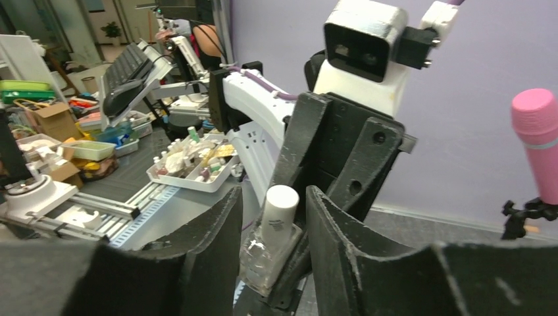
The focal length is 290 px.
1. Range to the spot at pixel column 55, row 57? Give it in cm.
429.6 cm.
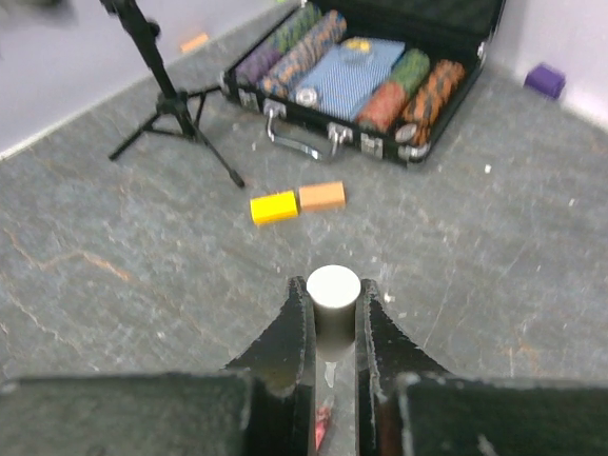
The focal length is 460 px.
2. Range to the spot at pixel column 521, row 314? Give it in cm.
41.4 cm.
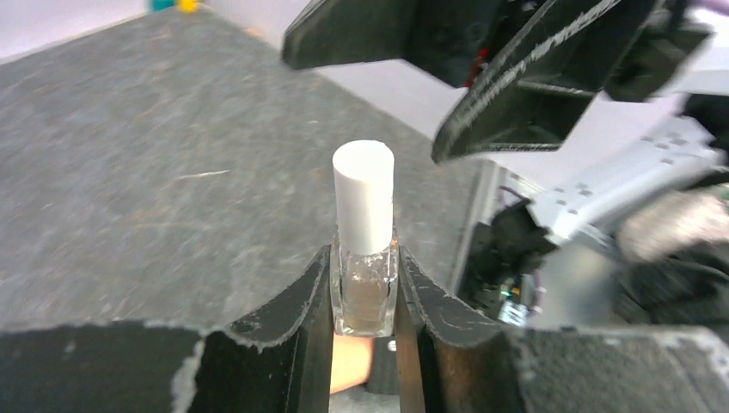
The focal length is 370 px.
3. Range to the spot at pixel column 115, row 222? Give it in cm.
43.6 cm.
